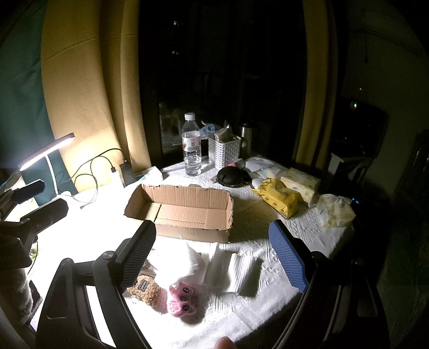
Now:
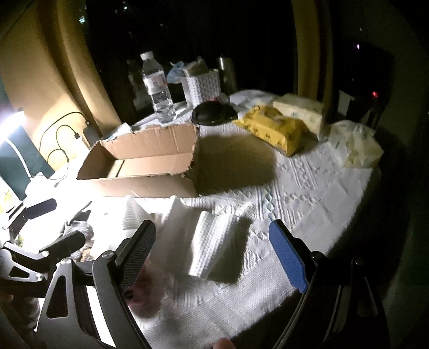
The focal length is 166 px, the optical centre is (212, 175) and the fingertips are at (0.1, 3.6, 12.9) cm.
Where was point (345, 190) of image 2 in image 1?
[323, 243]
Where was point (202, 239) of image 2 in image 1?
[236, 271]
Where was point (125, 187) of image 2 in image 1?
[176, 232]
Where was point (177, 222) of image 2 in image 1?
[217, 259]
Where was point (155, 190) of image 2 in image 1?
[200, 236]
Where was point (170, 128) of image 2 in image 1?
[208, 190]
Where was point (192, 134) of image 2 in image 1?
[224, 197]
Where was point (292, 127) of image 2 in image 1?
[292, 199]
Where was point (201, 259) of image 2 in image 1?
[236, 282]
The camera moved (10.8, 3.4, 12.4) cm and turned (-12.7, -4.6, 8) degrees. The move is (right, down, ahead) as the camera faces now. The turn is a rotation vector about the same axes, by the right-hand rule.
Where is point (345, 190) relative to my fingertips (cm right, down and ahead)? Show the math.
Same point in image 1: (323, 243)
Lens distortion: too large to triangulate
Depth ≈ 22.8 cm
Right of the camera ≈ 24.1 cm
Down from the camera ≈ 2.7 cm
From the fingertips = (right, down, depth) − fingertips = (24.1, 2.7, 22.8) − (0.1, 3.6, 12.9) = (24.0, -0.9, 9.9) cm
Between the fingers? no
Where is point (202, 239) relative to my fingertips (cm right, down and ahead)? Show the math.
Same point in image 1: (236, 271)
Lens distortion: too large to triangulate
Depth ≈ 20.1 cm
Right of the camera ≈ -1.3 cm
Down from the camera ≈ 8.3 cm
From the fingertips = (right, down, depth) − fingertips = (-1.3, 8.3, 20.1) − (0.1, 3.6, 12.9) = (-1.4, 4.7, 7.2) cm
Between the fingers? no
